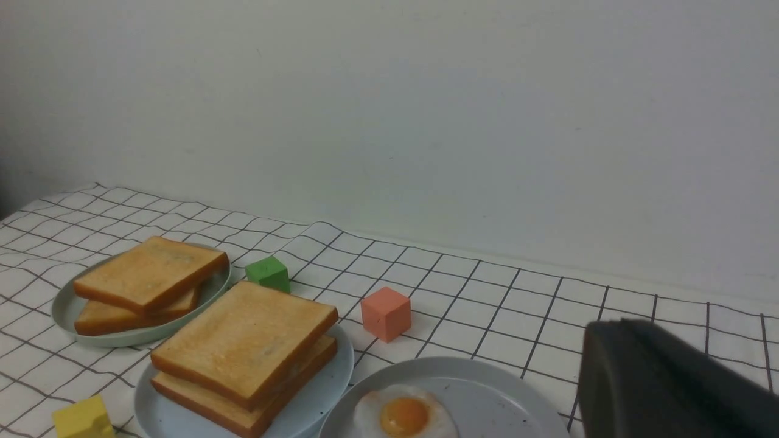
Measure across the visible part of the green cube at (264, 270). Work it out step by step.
Real size ~ 4.6 cm
Edge pixels: (248, 265), (287, 277)
Size in the image = sqrt((287 - 248)**2 + (277 - 265)**2) = 41 px
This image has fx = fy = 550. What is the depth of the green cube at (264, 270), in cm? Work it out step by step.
Distance = focal length * real size / size in the image = 550 * 4.6 / 41 = 61.7 cm
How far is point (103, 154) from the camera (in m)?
0.89
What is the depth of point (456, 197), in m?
0.66
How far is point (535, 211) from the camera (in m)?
0.62
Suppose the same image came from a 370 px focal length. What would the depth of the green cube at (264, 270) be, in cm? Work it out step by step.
Distance = focal length * real size / size in the image = 370 * 4.6 / 41 = 41.5 cm
